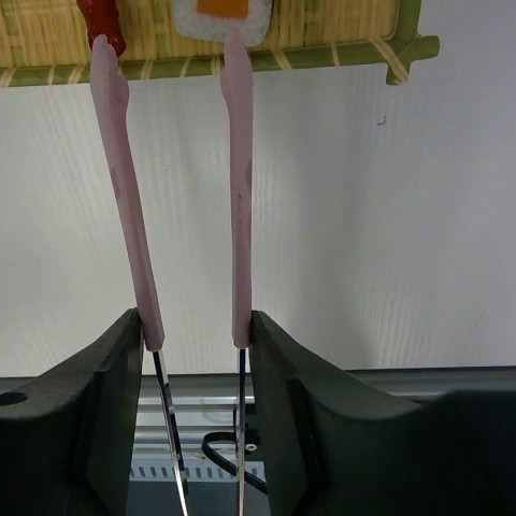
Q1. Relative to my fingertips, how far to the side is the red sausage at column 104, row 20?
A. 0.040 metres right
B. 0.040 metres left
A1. B. 0.040 metres left

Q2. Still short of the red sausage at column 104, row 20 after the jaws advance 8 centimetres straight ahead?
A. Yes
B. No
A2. A. Yes

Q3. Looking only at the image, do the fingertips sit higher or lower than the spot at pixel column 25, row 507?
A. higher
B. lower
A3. A. higher

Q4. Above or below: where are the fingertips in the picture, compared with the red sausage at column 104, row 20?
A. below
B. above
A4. A. below

